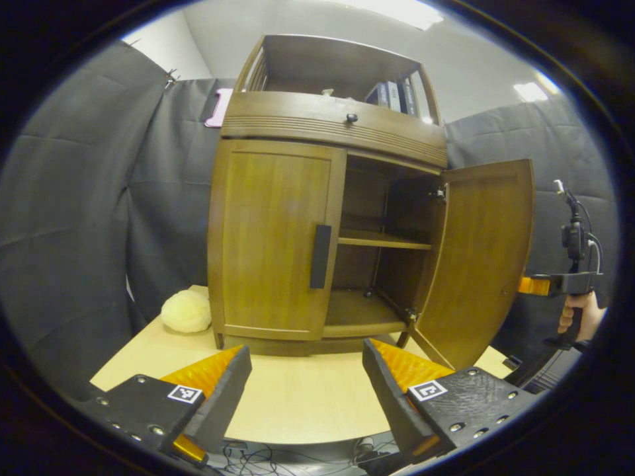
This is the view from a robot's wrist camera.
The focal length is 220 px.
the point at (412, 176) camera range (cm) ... 62.2
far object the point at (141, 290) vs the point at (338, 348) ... point at (141, 290)
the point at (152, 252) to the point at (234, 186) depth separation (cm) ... 37.4
